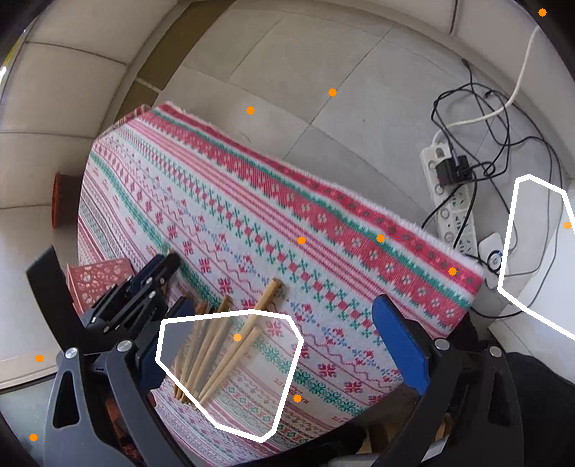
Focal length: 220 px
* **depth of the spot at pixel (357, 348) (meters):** 0.147
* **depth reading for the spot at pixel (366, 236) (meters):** 0.150
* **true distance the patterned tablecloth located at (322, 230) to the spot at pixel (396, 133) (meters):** 0.326
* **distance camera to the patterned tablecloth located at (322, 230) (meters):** 0.154
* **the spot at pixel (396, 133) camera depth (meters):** 0.344
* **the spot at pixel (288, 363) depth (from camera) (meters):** 0.174
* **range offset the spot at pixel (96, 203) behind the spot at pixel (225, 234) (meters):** 0.138
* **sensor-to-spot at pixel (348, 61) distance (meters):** 0.356
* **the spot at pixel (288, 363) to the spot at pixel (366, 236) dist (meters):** 0.127
